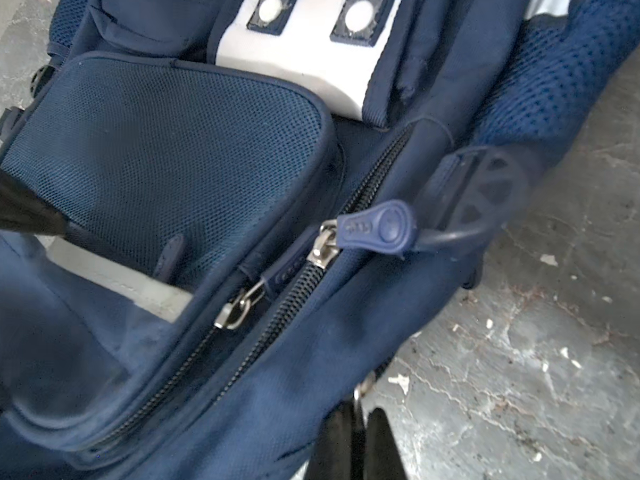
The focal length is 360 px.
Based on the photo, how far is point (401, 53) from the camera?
139mm

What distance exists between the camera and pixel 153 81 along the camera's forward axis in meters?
0.196

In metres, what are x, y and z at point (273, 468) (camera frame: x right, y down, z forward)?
(-0.012, 0.060, 0.107)

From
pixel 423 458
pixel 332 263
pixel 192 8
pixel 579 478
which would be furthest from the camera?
pixel 192 8

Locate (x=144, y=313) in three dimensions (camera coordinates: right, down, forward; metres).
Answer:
(-0.061, 0.024, 0.136)

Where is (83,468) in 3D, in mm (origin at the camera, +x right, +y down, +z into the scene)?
(-76, 69, 130)

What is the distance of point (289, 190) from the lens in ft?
0.435

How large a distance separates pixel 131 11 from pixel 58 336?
0.181 meters

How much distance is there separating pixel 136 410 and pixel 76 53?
22.3 cm

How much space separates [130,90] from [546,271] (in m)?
0.227

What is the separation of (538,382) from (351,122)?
134mm

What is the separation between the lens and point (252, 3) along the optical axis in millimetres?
189

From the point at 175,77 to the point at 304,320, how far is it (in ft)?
0.479

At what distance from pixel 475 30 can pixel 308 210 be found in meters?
0.090

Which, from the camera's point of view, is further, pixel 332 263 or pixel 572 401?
pixel 572 401

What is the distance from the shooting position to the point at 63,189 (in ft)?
0.644

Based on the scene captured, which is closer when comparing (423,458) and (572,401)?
(572,401)

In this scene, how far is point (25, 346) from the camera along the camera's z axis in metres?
0.153

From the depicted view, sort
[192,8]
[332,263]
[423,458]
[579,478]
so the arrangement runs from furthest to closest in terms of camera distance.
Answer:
[192,8] → [423,458] → [579,478] → [332,263]

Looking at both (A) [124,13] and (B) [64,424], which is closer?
(B) [64,424]

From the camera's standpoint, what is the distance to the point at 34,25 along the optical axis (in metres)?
0.439

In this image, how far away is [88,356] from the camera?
14.1 cm

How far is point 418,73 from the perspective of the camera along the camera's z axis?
137 mm
